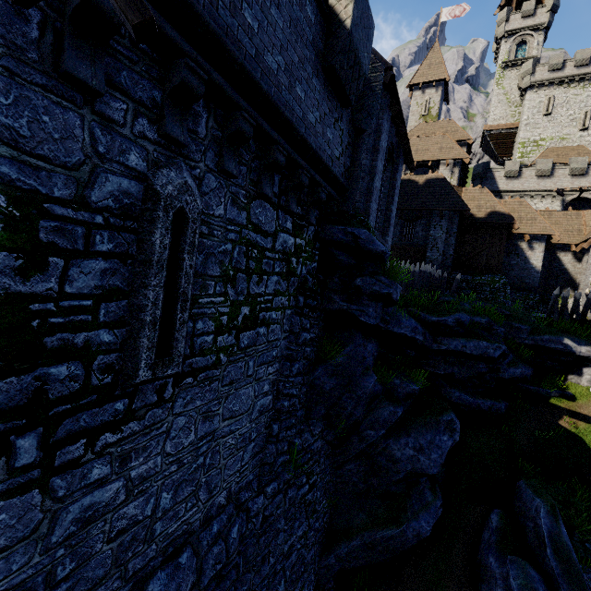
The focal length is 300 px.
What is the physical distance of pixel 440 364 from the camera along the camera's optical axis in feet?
39.4

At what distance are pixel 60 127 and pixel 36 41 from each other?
62 cm

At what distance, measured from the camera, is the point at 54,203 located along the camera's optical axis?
2.67m

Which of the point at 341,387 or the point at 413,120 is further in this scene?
the point at 413,120

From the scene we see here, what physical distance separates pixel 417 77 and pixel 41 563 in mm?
42519

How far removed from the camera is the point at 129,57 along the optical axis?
3.06 metres

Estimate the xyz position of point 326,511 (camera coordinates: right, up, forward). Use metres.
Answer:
(0.97, -6.79, 9.30)

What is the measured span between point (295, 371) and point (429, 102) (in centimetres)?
3623

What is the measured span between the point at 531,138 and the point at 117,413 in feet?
175

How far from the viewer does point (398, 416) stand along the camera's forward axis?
32.5 ft

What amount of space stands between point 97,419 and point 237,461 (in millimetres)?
3436

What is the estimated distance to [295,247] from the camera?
6.78 m

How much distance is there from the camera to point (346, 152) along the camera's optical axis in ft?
25.2

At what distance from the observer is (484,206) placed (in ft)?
71.4

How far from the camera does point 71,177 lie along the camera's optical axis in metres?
2.76

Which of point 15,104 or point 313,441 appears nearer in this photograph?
point 15,104

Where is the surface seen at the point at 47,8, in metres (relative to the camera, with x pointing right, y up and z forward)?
(-2.05, 2.37, 2.44)

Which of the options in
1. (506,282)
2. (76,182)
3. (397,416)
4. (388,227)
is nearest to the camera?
(76,182)

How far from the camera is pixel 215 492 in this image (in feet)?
17.8

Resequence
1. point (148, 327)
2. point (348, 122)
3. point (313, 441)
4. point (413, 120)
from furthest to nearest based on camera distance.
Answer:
1. point (413, 120)
2. point (313, 441)
3. point (348, 122)
4. point (148, 327)

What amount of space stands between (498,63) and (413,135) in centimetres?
2882

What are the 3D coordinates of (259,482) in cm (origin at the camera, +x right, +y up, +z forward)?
(-83, -425, 671)

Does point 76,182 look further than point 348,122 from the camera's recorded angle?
No
